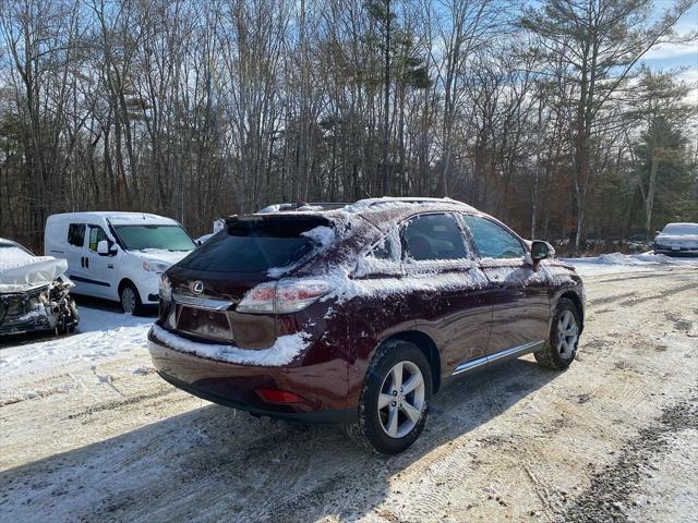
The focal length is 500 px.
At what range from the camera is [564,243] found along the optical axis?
1193 inches

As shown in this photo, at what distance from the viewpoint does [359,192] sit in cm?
2752

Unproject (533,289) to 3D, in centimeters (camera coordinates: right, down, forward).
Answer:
(176, 27, 477)

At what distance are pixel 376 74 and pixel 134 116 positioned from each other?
1185 cm

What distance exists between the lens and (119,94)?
74.0ft

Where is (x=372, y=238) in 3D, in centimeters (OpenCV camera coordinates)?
(16, -16, 347)

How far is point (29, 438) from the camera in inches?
146

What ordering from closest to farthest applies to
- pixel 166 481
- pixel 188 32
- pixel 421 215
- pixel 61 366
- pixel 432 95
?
pixel 166 481
pixel 421 215
pixel 61 366
pixel 188 32
pixel 432 95

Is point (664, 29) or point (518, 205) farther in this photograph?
point (518, 205)

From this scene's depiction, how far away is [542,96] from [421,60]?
22.7 feet

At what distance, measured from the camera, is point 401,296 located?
3.38m

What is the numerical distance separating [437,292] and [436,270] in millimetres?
206

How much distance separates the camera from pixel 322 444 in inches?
143

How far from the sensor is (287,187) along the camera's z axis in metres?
25.4

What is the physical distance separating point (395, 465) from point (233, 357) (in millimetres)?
1293

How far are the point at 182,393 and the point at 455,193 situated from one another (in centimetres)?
2731

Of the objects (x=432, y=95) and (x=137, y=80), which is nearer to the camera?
(x=137, y=80)

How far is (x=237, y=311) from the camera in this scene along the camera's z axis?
306 cm

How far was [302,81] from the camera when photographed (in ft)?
72.1

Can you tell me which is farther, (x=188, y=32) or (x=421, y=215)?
(x=188, y=32)

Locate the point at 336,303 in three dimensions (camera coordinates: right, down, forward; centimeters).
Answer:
(-8, 25, 303)

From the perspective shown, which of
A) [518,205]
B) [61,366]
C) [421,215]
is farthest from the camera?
[518,205]

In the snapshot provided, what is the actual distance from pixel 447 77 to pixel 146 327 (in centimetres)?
2233
